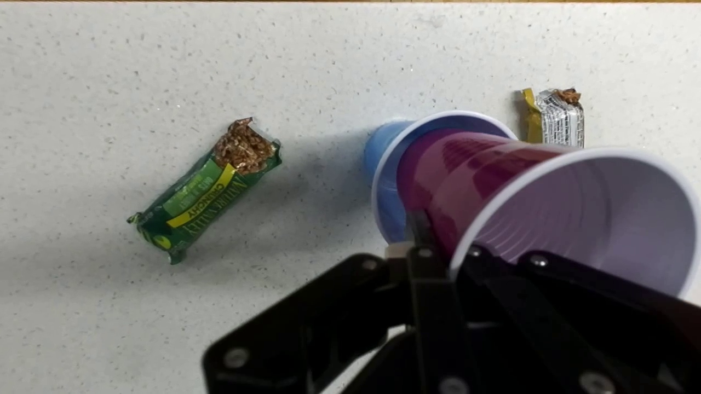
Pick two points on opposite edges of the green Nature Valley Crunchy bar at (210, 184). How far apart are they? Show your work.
Physical size ≈ 12.0 cm
Edge pixels: (150, 243), (262, 134)
Size in the image = √((262 - 150)² + (243 - 134)²) = 156 px
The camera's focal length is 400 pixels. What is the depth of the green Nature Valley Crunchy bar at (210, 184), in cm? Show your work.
Depth = focal length · physical size / size in the image = 400 · 12.0 / 156 = 30.8 cm
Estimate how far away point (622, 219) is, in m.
0.161
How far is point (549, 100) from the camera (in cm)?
33.0
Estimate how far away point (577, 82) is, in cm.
34.0
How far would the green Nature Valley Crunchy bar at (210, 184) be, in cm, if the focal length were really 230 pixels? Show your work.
Depth = focal length · physical size / size in the image = 230 · 12.0 / 156 = 17.7 cm
